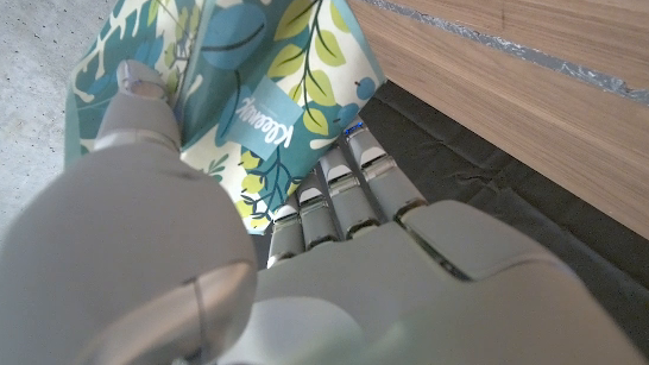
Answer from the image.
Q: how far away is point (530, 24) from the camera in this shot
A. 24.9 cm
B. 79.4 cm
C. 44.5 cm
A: A. 24.9 cm
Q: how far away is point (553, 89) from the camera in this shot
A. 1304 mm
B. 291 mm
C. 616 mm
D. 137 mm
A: B. 291 mm
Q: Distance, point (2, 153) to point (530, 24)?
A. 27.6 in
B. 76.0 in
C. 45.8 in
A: C. 45.8 in
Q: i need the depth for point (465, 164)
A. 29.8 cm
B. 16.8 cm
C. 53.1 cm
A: C. 53.1 cm
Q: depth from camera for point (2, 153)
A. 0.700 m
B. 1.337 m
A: A. 0.700 m
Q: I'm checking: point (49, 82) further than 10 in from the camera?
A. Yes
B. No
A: A. Yes
